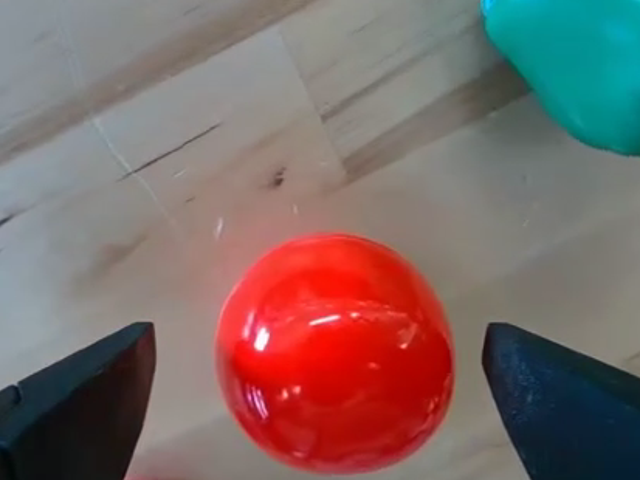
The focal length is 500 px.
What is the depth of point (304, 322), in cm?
10.2
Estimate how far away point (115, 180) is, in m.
0.125
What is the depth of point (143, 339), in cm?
9.7
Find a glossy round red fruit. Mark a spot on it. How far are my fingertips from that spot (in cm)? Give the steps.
Where the fingertips would meet: pixel (332, 349), depth: about 11.0 cm
Glossy round red fruit: pixel (337, 350), depth: about 10.0 cm
Ahead = object depth - fingertip depth = 10.0 - 11.0 = -1.0 cm
Right of the fingertips: about 0.0 cm
Down from the fingertips: about -0.1 cm
Distance = sqrt(ahead^2 + right^2 + down^2) = sqrt((-1.0)^2 + 0.0^2 + (-0.1)^2) = 1.0 cm
